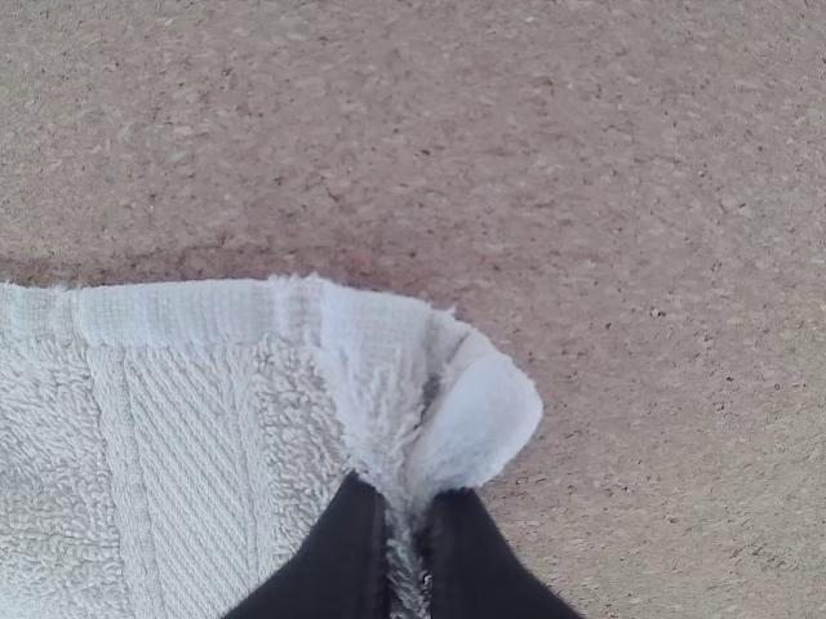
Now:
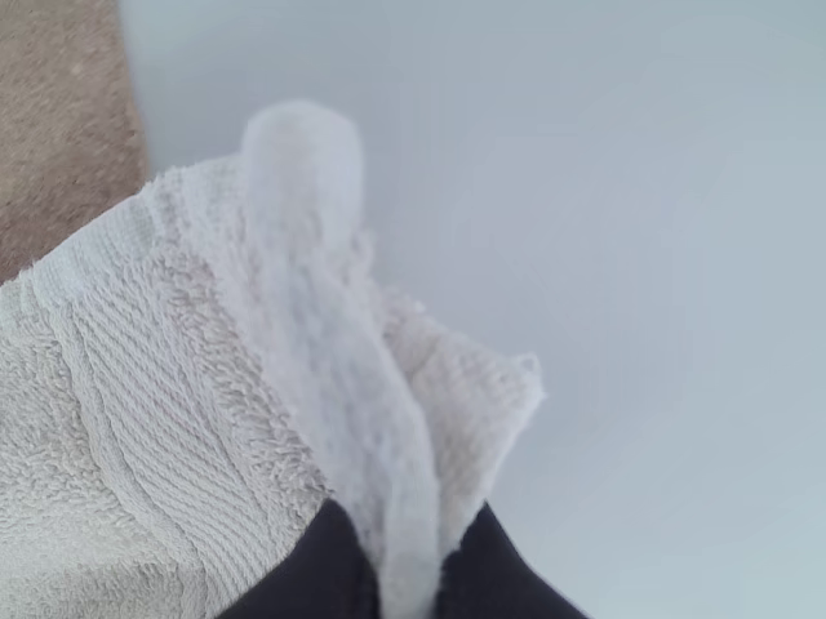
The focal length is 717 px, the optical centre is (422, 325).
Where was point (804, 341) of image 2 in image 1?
out of view
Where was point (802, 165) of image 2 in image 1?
out of view
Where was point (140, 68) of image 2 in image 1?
out of view
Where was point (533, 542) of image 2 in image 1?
out of view
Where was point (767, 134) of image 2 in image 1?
out of view
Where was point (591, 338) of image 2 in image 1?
out of view
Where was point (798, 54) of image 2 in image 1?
out of view
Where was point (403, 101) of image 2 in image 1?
out of view
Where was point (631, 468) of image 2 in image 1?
out of view
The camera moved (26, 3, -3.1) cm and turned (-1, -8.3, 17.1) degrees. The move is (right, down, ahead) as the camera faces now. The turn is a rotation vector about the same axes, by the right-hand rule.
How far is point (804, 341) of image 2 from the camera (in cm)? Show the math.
Match in image 1: out of view, so can't triangulate
Depth by eye ≈ 11.8 cm
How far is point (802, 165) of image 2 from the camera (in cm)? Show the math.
Match in image 1: out of view, so can't triangulate
Depth by eye ≈ 11.1 cm
